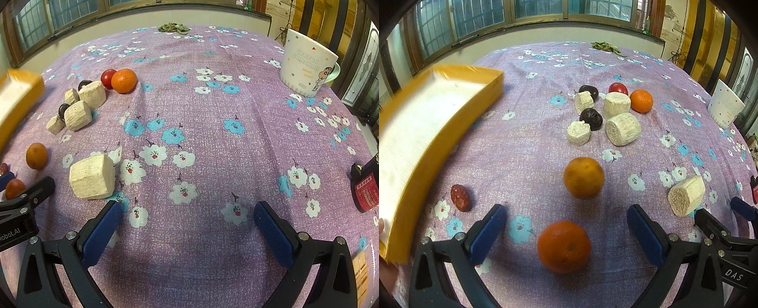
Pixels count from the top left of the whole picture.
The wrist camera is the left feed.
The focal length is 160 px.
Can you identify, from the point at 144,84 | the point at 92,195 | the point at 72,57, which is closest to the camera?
the point at 92,195

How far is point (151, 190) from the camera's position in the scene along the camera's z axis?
0.382ft

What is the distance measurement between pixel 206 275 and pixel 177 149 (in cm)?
10.4

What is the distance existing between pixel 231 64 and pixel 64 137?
28.6 centimetres

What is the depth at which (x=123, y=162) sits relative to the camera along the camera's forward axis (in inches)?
4.94

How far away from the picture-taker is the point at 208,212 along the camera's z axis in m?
0.108

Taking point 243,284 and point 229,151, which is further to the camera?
point 229,151

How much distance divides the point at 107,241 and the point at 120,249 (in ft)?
0.064

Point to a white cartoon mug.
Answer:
(308,65)

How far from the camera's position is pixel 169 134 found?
0.149 m

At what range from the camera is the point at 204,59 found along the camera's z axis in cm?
25.3

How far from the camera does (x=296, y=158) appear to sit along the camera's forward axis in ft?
0.443

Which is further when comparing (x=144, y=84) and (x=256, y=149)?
(x=144, y=84)

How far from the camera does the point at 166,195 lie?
0.115 m

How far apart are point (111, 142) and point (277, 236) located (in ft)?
0.520

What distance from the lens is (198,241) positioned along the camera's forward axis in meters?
0.095

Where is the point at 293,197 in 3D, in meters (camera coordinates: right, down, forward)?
(0.091, 0.037, 0.112)

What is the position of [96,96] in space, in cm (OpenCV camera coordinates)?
(-11.8, -7.4, 16.5)

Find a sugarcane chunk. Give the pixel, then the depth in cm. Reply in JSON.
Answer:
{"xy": [92, 176], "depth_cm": 9.3}
